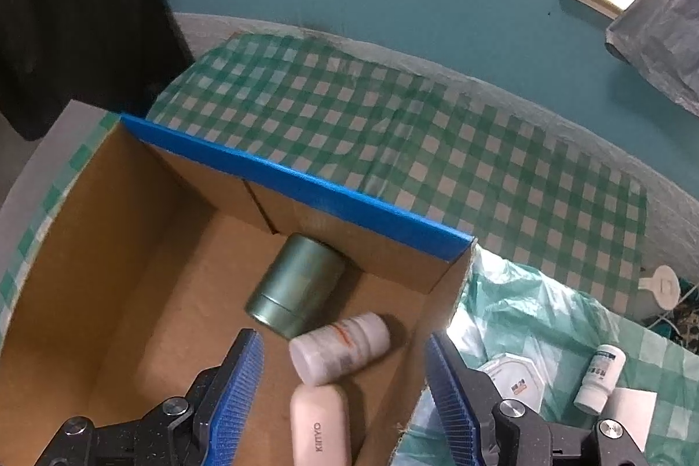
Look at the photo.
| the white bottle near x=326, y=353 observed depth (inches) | 8.1 |
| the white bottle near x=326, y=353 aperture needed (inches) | 1.3 |
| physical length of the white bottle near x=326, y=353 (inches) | 2.5 |
